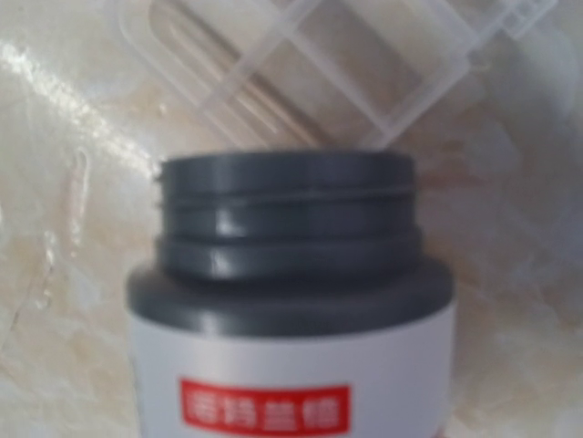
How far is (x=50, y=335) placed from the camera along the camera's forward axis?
0.15 meters

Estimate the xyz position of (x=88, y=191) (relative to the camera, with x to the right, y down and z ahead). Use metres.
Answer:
(-0.056, -0.008, 0.126)

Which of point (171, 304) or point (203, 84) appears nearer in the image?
point (171, 304)

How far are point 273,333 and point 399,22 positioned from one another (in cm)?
7.3

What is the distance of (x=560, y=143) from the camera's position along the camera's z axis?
10.1cm

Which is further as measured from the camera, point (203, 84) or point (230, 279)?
point (203, 84)

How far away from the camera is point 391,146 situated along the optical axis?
109mm

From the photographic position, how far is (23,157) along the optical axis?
4.96 inches

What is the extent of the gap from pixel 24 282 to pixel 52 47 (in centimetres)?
7.8

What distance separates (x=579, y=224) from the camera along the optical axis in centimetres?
10.7

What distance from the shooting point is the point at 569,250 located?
11.0 centimetres

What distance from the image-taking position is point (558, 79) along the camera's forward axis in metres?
0.10

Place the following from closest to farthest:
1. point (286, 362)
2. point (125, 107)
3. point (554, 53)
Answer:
point (286, 362) < point (554, 53) < point (125, 107)

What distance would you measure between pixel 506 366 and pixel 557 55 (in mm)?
86

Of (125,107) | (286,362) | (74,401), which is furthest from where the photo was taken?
(74,401)

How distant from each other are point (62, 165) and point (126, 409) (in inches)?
3.53

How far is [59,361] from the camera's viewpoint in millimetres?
153

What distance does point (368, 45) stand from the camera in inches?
3.99

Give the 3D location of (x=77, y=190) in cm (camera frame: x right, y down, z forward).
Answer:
(-6.0, -0.8, 12.7)

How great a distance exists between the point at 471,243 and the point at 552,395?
6.1cm

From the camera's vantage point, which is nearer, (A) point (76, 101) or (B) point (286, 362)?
(B) point (286, 362)

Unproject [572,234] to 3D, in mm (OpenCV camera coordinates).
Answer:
(74, 4, 109)

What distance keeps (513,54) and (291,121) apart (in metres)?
0.05
